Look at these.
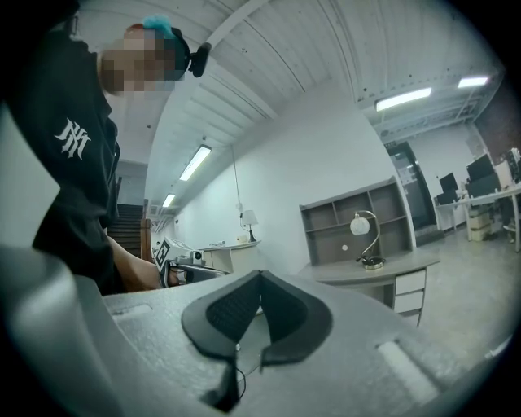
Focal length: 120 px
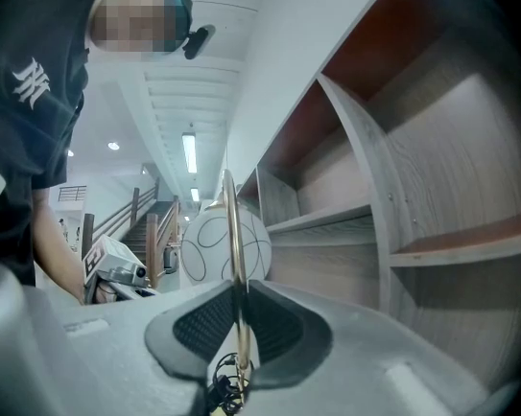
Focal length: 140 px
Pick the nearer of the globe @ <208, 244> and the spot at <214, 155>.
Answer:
globe @ <208, 244>
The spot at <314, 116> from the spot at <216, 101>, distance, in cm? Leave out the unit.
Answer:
207
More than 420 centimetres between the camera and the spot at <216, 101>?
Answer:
nope
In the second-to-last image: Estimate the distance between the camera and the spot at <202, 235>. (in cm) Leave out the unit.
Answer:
277
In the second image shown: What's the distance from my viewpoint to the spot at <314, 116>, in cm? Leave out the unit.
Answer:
28
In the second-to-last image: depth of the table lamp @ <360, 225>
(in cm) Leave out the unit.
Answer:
69
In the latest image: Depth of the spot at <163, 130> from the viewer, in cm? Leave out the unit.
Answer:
195
